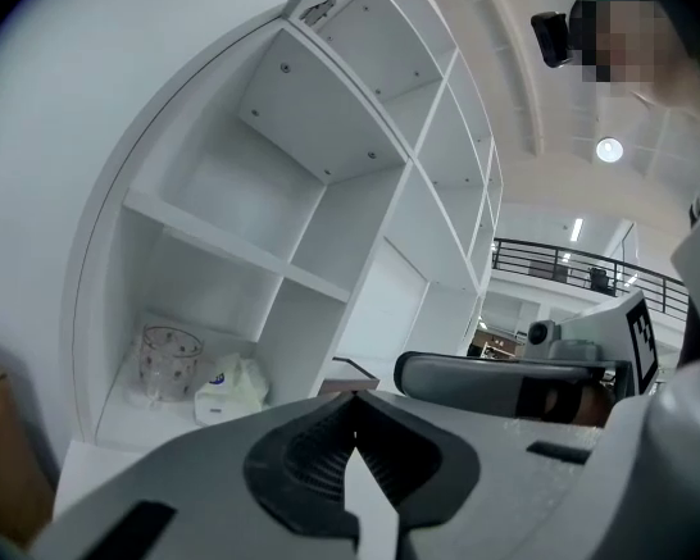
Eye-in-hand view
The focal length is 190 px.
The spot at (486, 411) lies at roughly 2.7 inches from the camera.
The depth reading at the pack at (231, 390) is 8.2 inches.
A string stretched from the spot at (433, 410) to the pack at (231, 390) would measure 9.9 inches.
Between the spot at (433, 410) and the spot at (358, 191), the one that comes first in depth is the spot at (433, 410).
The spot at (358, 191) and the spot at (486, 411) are 14.3 inches apart.
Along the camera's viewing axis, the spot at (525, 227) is 142.2 inches out.
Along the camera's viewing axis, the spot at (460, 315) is 30.5 inches out.
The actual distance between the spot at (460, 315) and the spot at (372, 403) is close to 33.3 inches.
